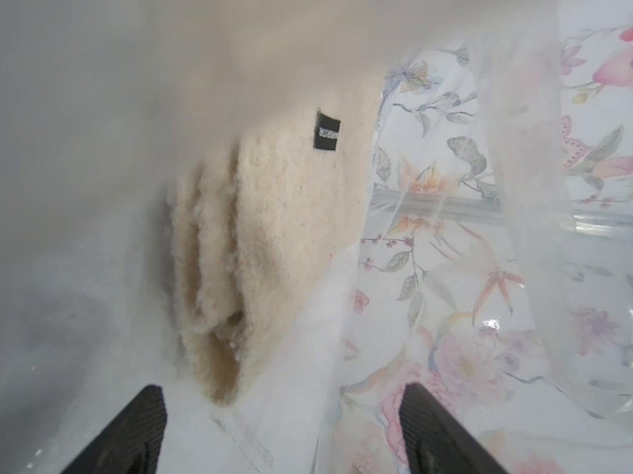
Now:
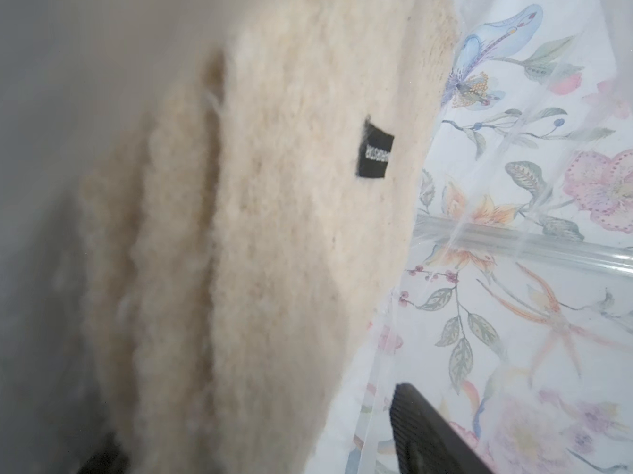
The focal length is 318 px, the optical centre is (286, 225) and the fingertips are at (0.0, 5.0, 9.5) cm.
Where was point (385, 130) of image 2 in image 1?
[332, 117]
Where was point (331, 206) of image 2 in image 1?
[298, 165]
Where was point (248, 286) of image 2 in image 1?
[255, 205]
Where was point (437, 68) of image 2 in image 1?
[375, 67]
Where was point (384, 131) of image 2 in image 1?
[331, 117]
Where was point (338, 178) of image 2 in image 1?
[302, 148]
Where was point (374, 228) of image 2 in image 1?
[329, 186]
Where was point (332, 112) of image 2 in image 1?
[295, 107]
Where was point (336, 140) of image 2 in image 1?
[299, 124]
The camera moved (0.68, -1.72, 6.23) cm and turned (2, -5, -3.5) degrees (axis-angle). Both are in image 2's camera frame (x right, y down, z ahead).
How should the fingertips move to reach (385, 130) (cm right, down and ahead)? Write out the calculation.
Same point in image 1: (332, 117)
Lens distortion: small
Without the rotation = (332, 117) rotated by (-2, 5, 3.5) degrees = (366, 131)
Parallax in x = 366 − 385 = -19 px
Pixels from centre = 366 − 286 = 80 px
Depth = (focal length × move right − pixels from centre × move ahead) ÷ parallax = (318 × 0.68 − 80 × 6.23) ÷ (-19) = (216.24 − 498.4) ÷ (-19) = -282.16 ÷ (-19) = 14.9 cm
Right of the camera ≈ 4.6 cm
Down from the camera ≈ -4.1 cm
From the fingertips = (right, down, depth) − fingertips = (4.6, -4.1, 14.9) − (0.0, 5.0, 9.5) = (4.6, -9.1, 5.4) cm
Between the fingers? no
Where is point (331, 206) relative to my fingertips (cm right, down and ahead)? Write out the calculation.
Same point in image 1: (298, 165)
Lens distortion: small, but non-square pixels can throw off triangulation
Estimated depth ≈ 11.7 cm
Right of the camera = (x − centre x) × depth ÷ focal length = (331 − 286) × 11.7 ÷ 318 = 1.7 cm
Down from the camera = (y − centre y) × depth ÷ focal length = (206 − 225) × 11.7 ÷ 318 = -0.7 cm
From the fingertips = (right, down, depth) − fingertips = (1.7, -0.7, 11.7) − (0.0, 5.0, 9.5) = (1.7, -5.7, 2.2) cm
Between the fingers? no
